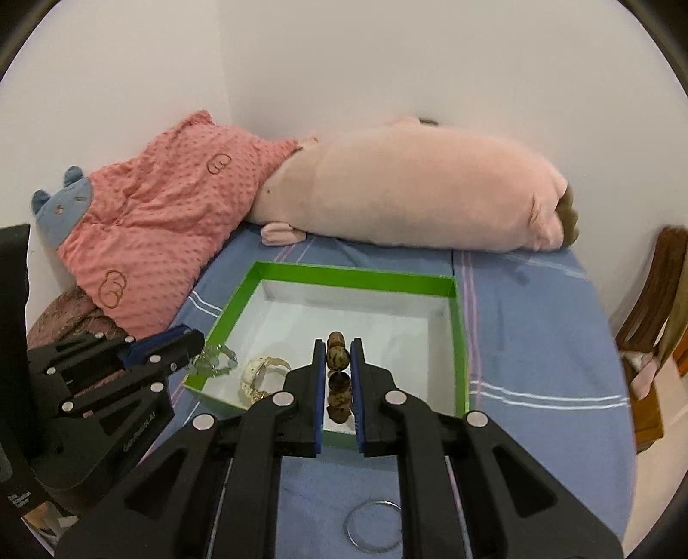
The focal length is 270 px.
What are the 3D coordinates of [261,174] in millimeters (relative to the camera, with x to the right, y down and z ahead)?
(-165, -223, 510)

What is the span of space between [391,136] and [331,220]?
0.199 metres

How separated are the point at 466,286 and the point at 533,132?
44.9 centimetres

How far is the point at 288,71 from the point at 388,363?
706mm

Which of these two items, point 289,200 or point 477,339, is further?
point 289,200

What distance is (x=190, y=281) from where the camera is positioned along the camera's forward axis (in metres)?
0.413

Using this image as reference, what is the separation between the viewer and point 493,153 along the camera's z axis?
36.6cm

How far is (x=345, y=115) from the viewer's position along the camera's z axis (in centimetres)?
56.9

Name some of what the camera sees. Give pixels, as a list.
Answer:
- cream watch [260, 374]
- pale green bead bracelet [213, 360]
- metal bangle [373, 525]

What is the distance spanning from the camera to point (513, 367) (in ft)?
0.923

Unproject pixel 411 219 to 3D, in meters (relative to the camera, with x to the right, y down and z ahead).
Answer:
(0.118, -0.101, 0.417)

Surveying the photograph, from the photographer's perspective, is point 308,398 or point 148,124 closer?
point 308,398

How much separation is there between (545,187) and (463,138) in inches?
6.94

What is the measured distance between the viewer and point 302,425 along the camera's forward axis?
70mm

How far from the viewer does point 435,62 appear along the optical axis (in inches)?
16.52

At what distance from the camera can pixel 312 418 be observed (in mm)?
72

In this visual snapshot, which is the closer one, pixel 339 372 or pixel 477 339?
pixel 339 372

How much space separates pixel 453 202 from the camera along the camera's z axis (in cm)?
38.8
